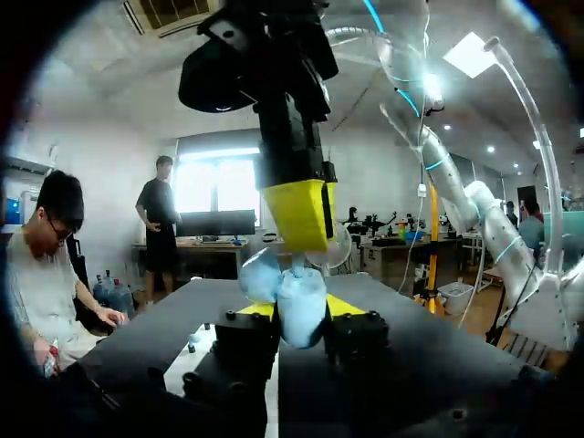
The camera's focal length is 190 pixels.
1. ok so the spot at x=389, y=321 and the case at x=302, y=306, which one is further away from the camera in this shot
The spot at x=389, y=321 is deeper.
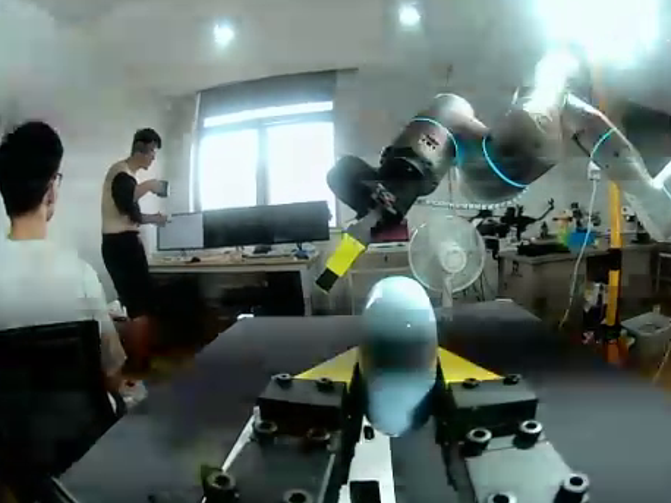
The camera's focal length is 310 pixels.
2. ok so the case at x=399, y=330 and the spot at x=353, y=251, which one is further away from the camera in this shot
The spot at x=353, y=251 is deeper.
